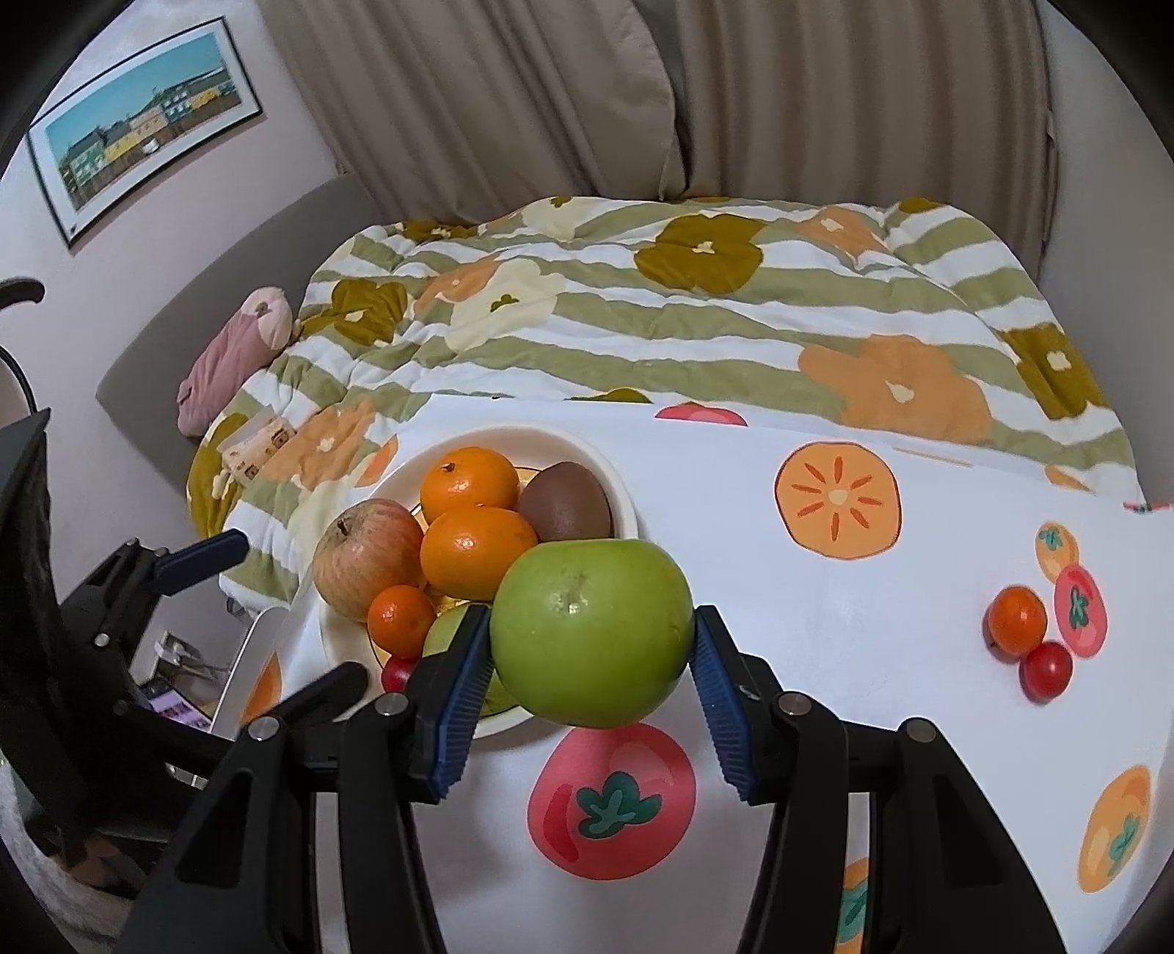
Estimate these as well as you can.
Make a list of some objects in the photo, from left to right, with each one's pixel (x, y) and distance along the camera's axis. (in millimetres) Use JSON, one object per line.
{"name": "pink pillow", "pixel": [260, 330], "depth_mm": 748}
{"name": "red apple", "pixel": [373, 546], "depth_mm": 215}
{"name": "orange fruit", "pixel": [399, 618], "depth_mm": 201}
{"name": "green fruit", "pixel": [441, 633], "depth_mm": 187}
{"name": "orange fruit", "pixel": [467, 553], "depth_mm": 197}
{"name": "orange fruit", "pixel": [468, 476], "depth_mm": 244}
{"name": "white bowl", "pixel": [533, 448], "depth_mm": 286}
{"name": "orange fruit", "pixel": [841, 500], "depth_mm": 235}
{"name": "floral striped blanket", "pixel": [911, 320], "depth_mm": 513}

